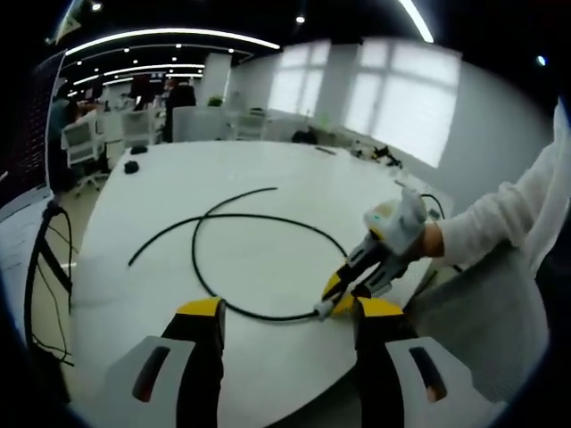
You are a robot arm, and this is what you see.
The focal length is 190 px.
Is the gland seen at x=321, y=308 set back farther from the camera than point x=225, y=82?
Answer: Nope.
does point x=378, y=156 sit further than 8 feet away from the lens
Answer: Nope.
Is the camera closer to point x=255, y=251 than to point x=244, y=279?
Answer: Nope.
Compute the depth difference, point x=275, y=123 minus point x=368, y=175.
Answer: About 5.7 feet.
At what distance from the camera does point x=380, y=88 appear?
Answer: About 6.6 feet.
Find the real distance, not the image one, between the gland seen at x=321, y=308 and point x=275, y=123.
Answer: About 10.1 feet.
